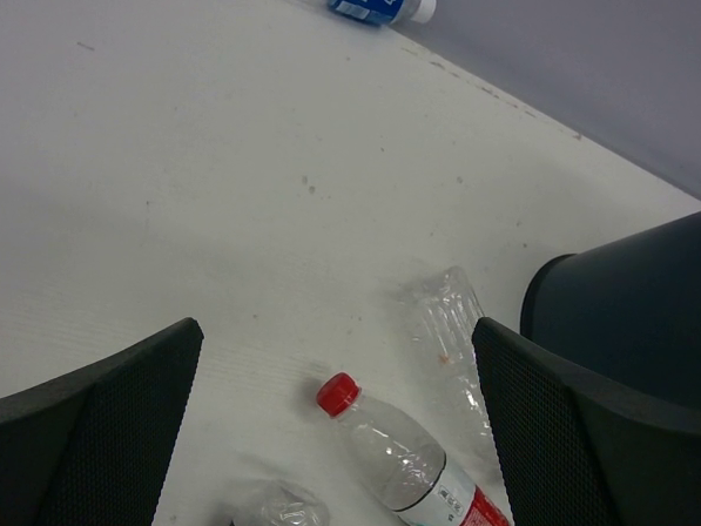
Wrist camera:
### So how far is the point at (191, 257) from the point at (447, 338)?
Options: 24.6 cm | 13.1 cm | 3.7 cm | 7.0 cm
24.6 cm

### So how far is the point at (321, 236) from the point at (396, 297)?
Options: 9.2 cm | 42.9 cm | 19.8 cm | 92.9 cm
9.2 cm

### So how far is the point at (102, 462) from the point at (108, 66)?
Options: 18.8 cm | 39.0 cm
39.0 cm

